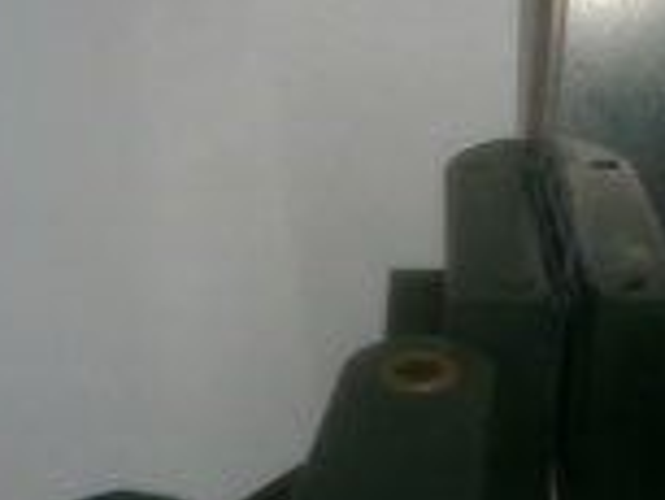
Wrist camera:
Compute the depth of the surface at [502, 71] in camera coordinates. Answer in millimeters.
Close to 193 millimetres.
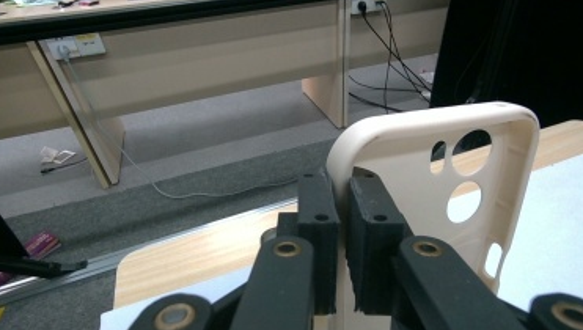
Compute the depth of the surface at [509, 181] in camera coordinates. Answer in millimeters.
Close to 173 millimetres.
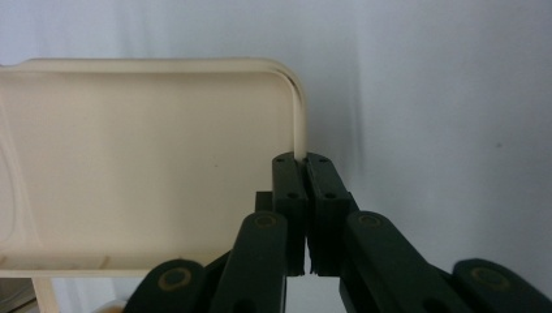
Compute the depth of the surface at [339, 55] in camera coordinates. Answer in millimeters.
Close to 125 millimetres.
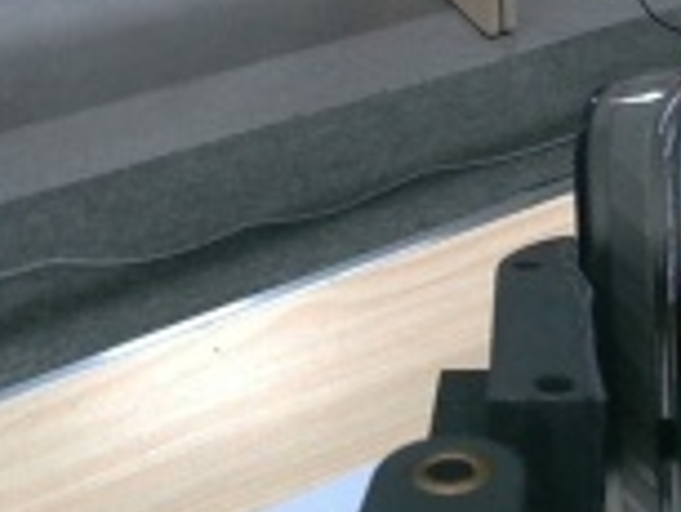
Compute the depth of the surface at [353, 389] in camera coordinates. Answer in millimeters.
Close to 331 millimetres.
